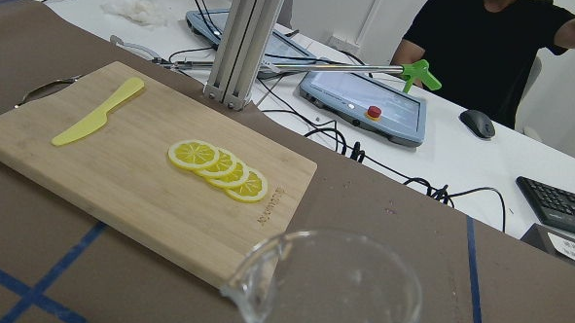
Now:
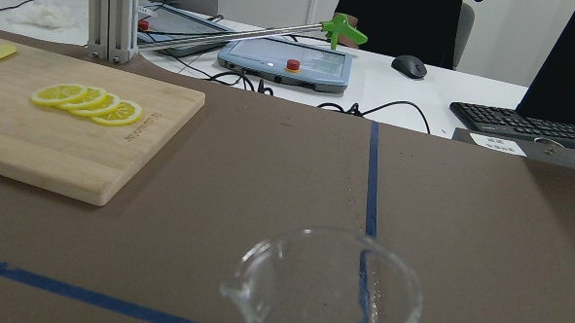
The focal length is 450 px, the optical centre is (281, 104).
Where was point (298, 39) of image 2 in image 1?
[373, 74]
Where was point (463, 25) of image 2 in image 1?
[531, 79]
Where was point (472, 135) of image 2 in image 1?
[550, 236]
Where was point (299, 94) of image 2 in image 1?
[376, 145]
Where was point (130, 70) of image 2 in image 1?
[246, 123]
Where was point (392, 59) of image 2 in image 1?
[461, 111]
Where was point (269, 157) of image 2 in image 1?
[380, 254]
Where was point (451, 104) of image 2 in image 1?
[519, 178]
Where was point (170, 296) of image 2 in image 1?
out of view
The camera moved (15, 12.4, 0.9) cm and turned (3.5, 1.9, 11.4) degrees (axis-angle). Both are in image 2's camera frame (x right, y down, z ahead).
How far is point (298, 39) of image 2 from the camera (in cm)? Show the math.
Match in image 1: (373, 74)
Lens distortion: small
With the camera's turn undone = (373, 74) rotated by (-3.5, -1.9, -11.4) degrees = (352, 86)
Parallax in x = 352 - 298 = 54 px
Pixels from centre = 352 - 281 = 71 px
Depth = (focal length · move right - pixels from centre · move ahead) / parallax = (450 · 15 - 71 · 0.9) / 54 = (6750 - 63.9) / 54 = 6686.1 / 54 = 123.8 cm
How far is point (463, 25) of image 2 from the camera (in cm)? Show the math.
Match in image 1: (531, 79)
Lens distortion: small
With the camera's turn undone = (531, 79) rotated by (-3.5, -1.9, -11.4) degrees = (504, 60)
Parallax in x = 504 - 463 = 41 px
Pixels from centre = 504 - 281 = 223 px
Depth = (focal length · move right - pixels from centre · move ahead) / parallax = (450 · 15 - 223 · 0.9) / 41 = (6750 - 200.7) / 41 = 6549.3 / 41 = 159.7 cm
